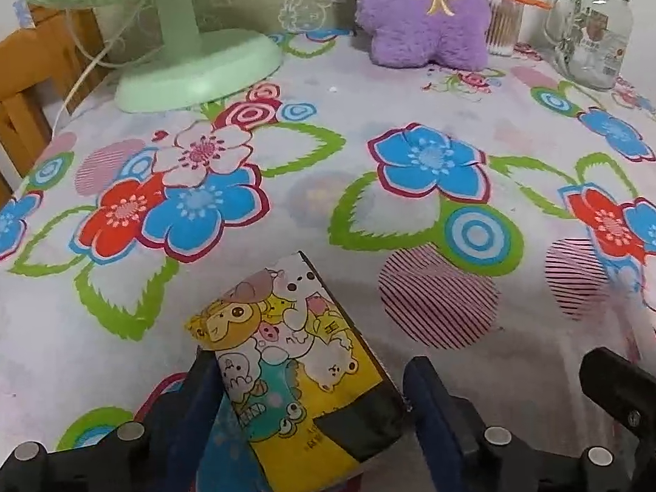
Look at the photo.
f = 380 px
Were the two exactly the same model, which would appear bigger in this gripper's view, the purple plush toy or the cartoon-printed tissue pack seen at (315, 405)?
the cartoon-printed tissue pack
If the camera were focused on the cartoon-printed tissue pack, would switching to the purple plush toy mean focusing nearer?
no
Sliding the cartoon-printed tissue pack straight sideways in the image until it meets the purple plush toy, which direction would it travel: right or left?
right
Which sideways nudge to the purple plush toy is the risky one with the cartoon-printed tissue pack nearby, left or right from the camera's view?
left
